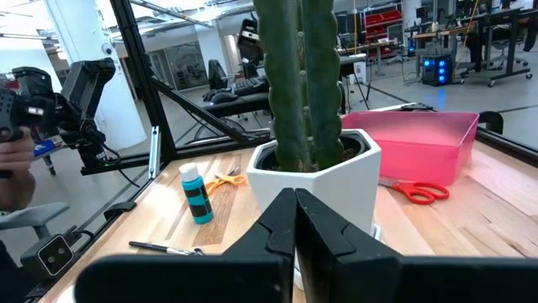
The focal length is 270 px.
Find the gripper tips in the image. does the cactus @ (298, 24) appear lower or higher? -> higher
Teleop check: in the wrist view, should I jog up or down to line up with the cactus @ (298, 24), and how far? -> up: 0.075 metres
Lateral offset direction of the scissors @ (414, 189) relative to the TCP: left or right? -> right
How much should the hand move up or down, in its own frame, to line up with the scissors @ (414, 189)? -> down: 0.145 metres
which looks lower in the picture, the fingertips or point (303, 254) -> point (303, 254)
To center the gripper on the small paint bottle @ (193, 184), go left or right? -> left
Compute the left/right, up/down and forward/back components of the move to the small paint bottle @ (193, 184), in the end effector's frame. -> left: 0.130 metres / down: 0.145 metres / forward: 0.292 metres
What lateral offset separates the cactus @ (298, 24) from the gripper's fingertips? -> right: 0.013 metres
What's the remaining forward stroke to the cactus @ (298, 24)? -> around 0.154 metres
